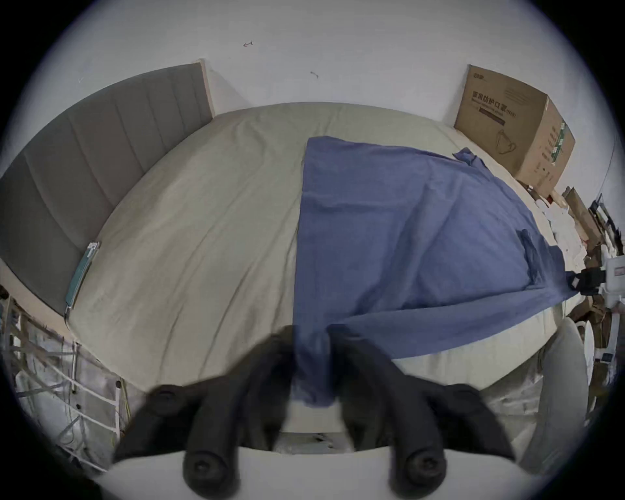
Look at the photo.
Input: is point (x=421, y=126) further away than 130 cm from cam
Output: nope
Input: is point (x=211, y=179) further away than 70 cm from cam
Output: nope
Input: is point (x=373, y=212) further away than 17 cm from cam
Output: yep
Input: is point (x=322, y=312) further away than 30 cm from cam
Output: nope
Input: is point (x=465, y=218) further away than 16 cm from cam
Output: yep
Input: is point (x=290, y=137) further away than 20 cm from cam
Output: yep
